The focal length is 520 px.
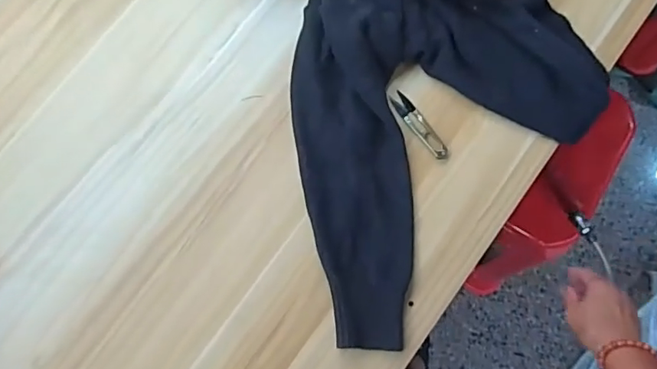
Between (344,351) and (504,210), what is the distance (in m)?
0.258

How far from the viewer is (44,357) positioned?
600 millimetres

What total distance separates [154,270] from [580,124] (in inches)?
21.65

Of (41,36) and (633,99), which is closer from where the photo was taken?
(41,36)

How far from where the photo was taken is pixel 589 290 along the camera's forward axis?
2.028 feet

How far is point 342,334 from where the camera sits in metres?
0.587

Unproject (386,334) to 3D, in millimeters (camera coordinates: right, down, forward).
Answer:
(65, 169, 588)

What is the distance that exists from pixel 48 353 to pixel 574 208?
2.460ft

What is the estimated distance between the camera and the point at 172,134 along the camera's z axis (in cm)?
64.8

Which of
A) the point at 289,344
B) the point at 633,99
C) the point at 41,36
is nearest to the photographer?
the point at 289,344

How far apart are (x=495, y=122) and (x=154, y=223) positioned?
43.9cm

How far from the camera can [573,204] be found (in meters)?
0.805

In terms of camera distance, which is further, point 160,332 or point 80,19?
point 80,19

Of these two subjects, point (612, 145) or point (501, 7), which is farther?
point (612, 145)

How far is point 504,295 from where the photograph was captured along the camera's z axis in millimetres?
1311

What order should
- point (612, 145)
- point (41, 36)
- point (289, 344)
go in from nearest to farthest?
point (289, 344)
point (41, 36)
point (612, 145)

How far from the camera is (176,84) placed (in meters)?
0.663

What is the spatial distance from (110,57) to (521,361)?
114.6 cm

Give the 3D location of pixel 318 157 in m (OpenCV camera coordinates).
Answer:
(-0.012, -0.032, 0.614)

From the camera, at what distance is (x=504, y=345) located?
4.243ft

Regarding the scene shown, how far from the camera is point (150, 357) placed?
0.601 metres

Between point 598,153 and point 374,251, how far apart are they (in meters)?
0.525

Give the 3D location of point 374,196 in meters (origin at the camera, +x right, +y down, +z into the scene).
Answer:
(0.055, 0.014, 0.618)
